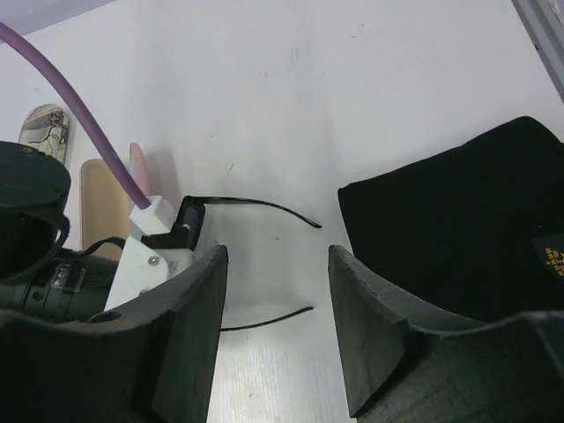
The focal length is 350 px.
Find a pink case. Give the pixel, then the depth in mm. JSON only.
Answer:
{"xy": [140, 167], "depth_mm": 404}

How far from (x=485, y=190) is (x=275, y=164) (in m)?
0.222

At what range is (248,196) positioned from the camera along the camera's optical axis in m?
0.408

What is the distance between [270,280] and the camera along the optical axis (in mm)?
369

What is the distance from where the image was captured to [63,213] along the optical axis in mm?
205

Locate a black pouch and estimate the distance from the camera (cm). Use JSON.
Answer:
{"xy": [449, 230], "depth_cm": 31.9}

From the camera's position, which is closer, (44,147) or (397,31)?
(397,31)

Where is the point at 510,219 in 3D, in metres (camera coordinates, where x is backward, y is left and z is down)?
(-0.306, -0.205, 0.006)

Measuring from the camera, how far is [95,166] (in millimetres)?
434

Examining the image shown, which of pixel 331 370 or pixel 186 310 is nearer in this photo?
pixel 186 310

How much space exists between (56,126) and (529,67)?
2.014ft

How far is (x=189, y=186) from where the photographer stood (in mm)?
435

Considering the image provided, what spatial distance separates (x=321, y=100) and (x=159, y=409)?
0.403 m

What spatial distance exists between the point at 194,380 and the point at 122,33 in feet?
2.090

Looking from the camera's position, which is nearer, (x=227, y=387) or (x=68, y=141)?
(x=227, y=387)

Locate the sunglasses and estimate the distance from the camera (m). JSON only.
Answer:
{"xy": [231, 201], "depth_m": 0.412}

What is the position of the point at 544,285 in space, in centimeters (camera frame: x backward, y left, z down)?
(-28.4, -21.9, 6.1)

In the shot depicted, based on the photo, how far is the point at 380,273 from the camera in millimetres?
329

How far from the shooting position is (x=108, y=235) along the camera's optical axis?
1.362ft

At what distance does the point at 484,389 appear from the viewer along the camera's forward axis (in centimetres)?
4.3
